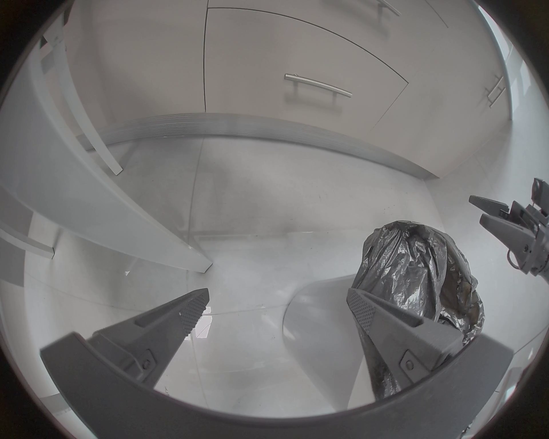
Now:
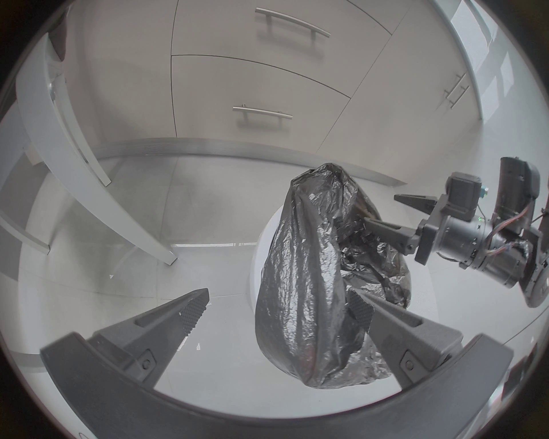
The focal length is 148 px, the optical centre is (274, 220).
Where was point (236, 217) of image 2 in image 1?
[281, 211]
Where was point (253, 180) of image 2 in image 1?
[294, 167]
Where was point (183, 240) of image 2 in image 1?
[218, 240]
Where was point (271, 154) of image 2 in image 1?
[311, 138]
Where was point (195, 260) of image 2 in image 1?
[235, 265]
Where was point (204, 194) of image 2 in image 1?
[239, 183]
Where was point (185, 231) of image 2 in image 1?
[220, 229]
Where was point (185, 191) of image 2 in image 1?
[215, 178]
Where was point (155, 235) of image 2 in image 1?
[182, 235]
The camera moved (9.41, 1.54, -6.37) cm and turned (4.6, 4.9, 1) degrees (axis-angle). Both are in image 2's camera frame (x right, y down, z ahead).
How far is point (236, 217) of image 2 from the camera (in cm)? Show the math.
Same point in image 1: (281, 211)
Lens distortion: small
With the camera's turn undone = (281, 211) rotated by (-4.6, -4.9, -1) degrees = (268, 223)
Disparity in x = 268 − 236 = 32 px
Pixels from centre = 268 − 274 = -6 px
Depth = (focal length × move right − pixels from centre × move ahead) ÷ disparity = (148 × 9.41 − (-6) × (-6.37)) ÷ 32 = (1392.68 − 38.22) ÷ 32 = 1354.46 ÷ 32 = 42.3 cm
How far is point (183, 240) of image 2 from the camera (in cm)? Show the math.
Same point in image 1: (218, 240)
Lens distortion: too large to triangulate
Depth ≈ 34.0 cm
